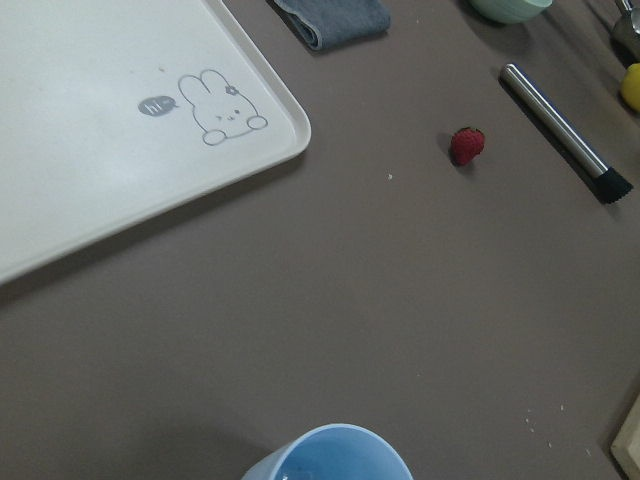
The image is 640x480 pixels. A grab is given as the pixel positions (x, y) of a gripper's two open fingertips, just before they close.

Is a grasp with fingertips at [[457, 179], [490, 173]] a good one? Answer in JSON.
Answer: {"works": false, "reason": "misses"}

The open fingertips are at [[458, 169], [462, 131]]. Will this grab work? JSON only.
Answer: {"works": true}

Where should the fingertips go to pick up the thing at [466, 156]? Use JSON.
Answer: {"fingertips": [[449, 127], [467, 173]]}

